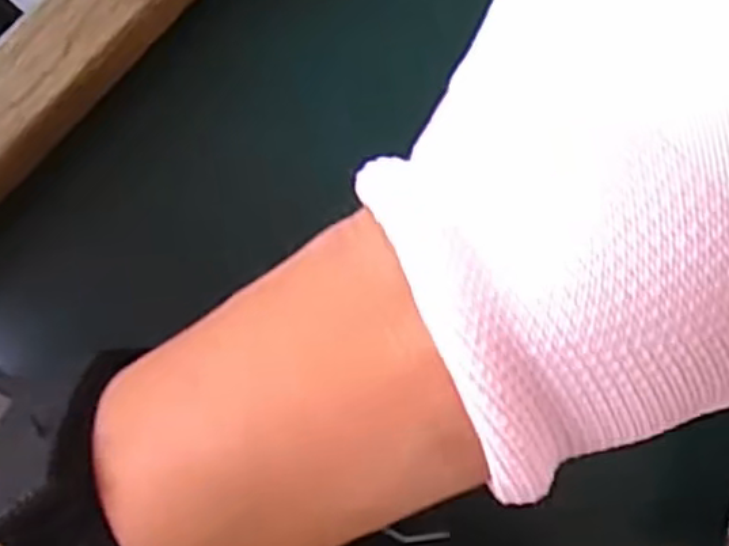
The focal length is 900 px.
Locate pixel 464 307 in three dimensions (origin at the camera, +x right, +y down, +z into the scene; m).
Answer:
(0.016, 0.005, 0.138)

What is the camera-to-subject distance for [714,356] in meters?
0.139

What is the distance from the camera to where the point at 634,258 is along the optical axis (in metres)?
0.133

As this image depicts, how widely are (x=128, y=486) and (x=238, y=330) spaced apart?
0.033 metres

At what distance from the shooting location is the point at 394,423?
0.145m

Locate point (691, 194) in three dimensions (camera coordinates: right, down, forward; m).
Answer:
(0.049, -0.012, 0.130)

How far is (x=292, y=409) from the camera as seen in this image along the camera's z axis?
0.150 metres

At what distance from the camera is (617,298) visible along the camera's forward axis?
0.135 metres

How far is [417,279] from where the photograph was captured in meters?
0.144

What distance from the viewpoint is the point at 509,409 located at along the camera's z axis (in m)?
0.138

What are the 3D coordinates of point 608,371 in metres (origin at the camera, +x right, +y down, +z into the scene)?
(0.038, 0.015, 0.138)

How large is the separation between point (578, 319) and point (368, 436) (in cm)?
3.9

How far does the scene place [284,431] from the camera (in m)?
0.150

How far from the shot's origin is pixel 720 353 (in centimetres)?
13.8
